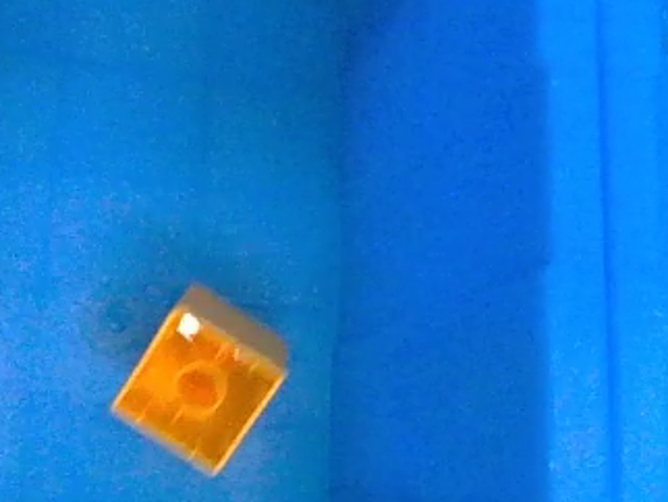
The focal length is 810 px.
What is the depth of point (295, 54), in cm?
24.1
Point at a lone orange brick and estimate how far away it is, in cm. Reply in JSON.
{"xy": [198, 378], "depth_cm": 20.7}
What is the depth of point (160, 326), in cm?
22.4
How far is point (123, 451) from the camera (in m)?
0.22
